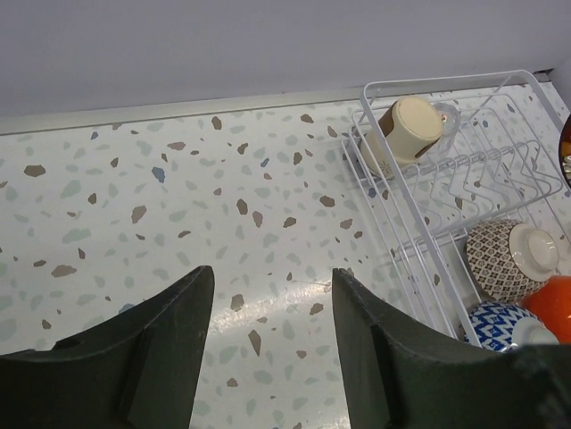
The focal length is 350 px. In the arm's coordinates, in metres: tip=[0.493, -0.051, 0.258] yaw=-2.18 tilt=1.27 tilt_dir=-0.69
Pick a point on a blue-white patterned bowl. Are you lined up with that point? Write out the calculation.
Blue-white patterned bowl: pixel (504, 326)
Going straight down, the gripper lands at: (219, 330)
Offset right in the picture ≈ 0.312 m
Offset up in the picture ≈ 0.007 m
Picture right, in the arm's axes = (cos(yaw), sin(yaw)) = (cos(-2.18), sin(-2.18)) = (-0.572, -0.820)
Picture up, in the arm's axes = (-sin(yaw), cos(yaw)) = (0.820, -0.572)
Move = offset right × picture right + offset up × picture up = 0.312 × (-0.572, -0.820) + 0.007 × (0.820, -0.572) = (-0.173, -0.260) m
Goal = tip + move = (0.493, -0.051) + (-0.173, -0.260) = (0.320, -0.311) m
Length of the move = √((-0.173)² + (-0.260)²) = 0.312 m
Lined up (within 0.02 m)? 0.312 ≥ 0.02, so no
